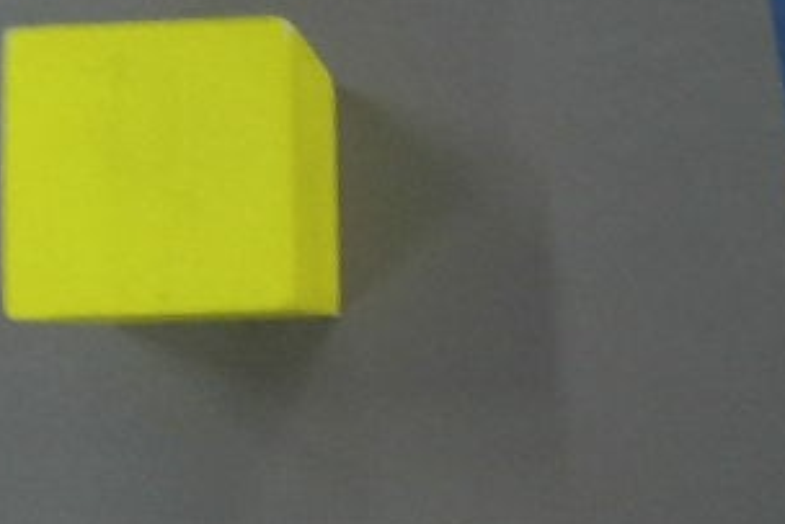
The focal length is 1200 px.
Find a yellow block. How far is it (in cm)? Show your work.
Pixel: (166, 143)
Edges: (165, 23), (172, 317)
Apparent size = √((172 - 165)² + (317 - 23)²) = 294 px
True size ≈ 4.8 cm
Distance = focal length × true size / apparent size = 1200 × 4.8 / 294 = 19.6 cm
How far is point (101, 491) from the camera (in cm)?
25.4
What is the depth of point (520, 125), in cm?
25.0
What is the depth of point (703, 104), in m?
0.25
